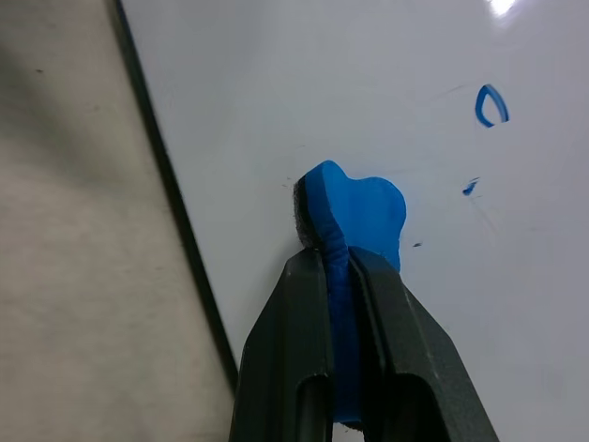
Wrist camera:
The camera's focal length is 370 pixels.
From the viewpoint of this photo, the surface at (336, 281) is 8.6 cm away.
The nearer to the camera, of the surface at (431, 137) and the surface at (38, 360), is the surface at (38, 360).
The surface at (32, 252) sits 11.0 cm from the camera.
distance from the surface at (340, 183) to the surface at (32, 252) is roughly 9.5 cm
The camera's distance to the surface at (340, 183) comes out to 10.7 cm.
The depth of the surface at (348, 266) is 8.7 cm.
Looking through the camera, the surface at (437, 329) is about 6.9 cm away.
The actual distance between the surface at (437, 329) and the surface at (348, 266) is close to 2.5 cm.
